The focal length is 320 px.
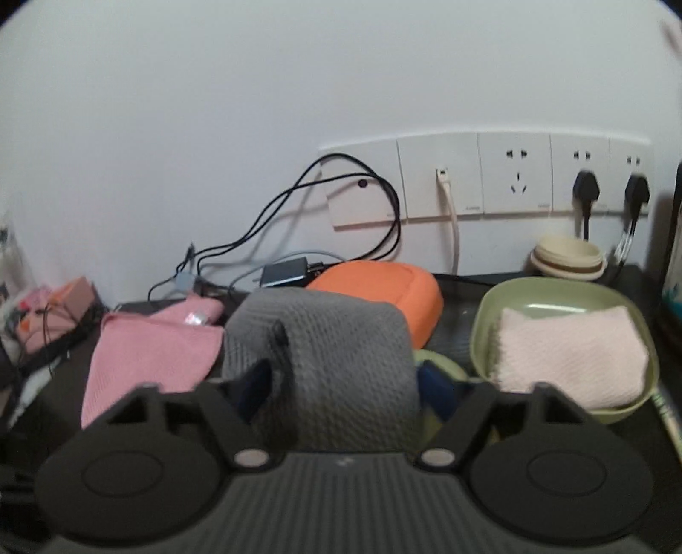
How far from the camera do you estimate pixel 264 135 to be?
31.5 centimetres

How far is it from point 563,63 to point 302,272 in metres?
0.38

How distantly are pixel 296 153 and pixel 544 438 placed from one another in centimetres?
34.0

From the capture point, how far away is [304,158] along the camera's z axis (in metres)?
0.32

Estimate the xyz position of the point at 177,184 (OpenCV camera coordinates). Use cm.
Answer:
(-22.5, -14.4, 36.2)

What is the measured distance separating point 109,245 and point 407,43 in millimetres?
545

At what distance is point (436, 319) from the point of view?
271 millimetres

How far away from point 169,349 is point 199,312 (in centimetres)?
5.9

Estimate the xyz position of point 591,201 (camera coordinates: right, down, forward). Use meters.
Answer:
(0.271, -0.101, 0.261)

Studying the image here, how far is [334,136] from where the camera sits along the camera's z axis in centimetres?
30.5

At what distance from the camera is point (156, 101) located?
0.994 ft

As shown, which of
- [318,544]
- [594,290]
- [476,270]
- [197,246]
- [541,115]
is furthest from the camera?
[197,246]

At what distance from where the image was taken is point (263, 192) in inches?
13.81

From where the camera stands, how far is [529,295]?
235 millimetres

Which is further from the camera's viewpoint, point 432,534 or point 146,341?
point 146,341

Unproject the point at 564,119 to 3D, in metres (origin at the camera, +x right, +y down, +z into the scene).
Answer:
(0.232, -0.184, 0.239)

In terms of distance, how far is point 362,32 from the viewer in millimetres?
240

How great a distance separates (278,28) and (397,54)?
13.2cm

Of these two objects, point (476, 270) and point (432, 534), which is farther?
point (476, 270)

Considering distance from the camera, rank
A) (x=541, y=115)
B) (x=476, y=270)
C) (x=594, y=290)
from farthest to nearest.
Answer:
1. (x=476, y=270)
2. (x=541, y=115)
3. (x=594, y=290)

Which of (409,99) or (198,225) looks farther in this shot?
(198,225)

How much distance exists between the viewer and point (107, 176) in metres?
0.37

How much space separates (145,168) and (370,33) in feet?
1.12
